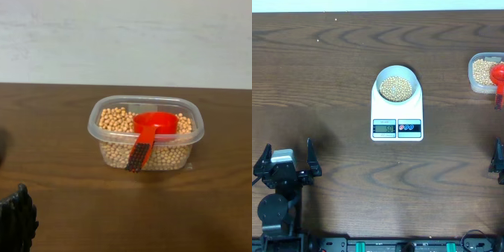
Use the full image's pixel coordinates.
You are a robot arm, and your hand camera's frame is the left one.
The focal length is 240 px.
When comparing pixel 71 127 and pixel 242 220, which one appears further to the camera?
pixel 71 127

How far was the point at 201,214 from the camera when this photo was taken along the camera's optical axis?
0.284 meters

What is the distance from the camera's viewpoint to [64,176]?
0.345 metres

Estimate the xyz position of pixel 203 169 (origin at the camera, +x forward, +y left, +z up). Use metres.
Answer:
(0.349, -0.114, -0.064)

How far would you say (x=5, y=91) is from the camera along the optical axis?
0.589 m

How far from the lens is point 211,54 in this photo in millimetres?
560

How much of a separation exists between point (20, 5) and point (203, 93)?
0.453 m

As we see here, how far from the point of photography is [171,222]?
0.277 metres

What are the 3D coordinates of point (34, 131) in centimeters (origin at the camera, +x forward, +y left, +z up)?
(44.4, 16.1, -1.0)

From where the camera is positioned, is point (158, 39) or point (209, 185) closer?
point (209, 185)

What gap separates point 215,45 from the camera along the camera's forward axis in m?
0.549

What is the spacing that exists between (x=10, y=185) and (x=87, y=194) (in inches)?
4.11

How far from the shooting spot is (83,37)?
0.557 metres

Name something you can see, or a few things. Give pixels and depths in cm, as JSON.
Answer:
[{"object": "scoop", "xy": [153, 129], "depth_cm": 31.1}]

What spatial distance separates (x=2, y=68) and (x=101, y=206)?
18.50 inches

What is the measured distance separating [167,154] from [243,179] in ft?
0.383

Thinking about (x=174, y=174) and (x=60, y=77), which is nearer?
(x=174, y=174)

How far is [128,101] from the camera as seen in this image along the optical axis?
0.394 meters
